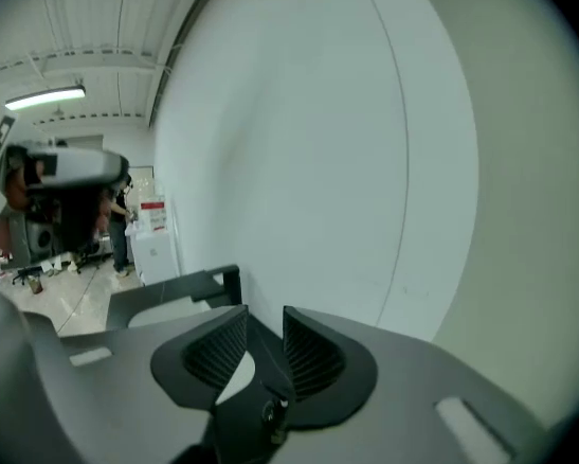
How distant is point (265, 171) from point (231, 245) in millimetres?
322

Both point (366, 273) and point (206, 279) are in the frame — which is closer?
point (366, 273)

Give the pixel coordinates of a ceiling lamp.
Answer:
[44,97]

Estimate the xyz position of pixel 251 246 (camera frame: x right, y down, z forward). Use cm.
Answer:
(-11.9, 4.5, 48.9)

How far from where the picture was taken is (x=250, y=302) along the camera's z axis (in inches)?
21.62

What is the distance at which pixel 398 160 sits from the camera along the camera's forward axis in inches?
7.80

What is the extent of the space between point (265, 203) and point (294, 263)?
17.0cm

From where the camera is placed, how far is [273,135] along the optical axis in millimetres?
343

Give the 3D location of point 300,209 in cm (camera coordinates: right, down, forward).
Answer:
(2.3, -4.8, 33.9)

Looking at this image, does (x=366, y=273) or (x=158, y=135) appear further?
(x=158, y=135)

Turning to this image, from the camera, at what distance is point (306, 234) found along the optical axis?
1.115ft

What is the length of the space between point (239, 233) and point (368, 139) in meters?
0.449

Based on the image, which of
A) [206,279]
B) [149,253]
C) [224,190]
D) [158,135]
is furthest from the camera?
[158,135]

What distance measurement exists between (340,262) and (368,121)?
0.805 ft

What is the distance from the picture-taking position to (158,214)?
1103mm

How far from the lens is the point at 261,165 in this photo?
1.281ft

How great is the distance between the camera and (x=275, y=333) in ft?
1.577

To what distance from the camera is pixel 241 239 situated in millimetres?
521
